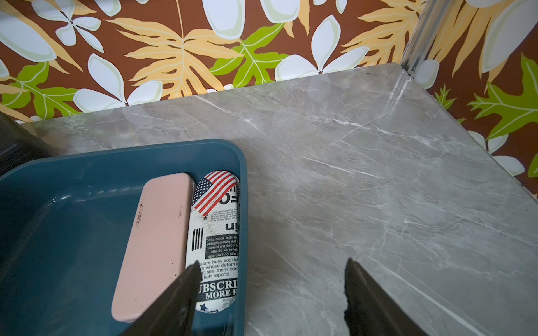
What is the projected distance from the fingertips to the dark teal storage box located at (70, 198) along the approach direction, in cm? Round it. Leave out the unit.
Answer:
19
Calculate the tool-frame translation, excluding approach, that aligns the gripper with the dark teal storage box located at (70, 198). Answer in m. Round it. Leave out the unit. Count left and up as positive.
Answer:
(0.32, -0.09)
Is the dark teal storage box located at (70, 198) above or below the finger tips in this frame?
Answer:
above
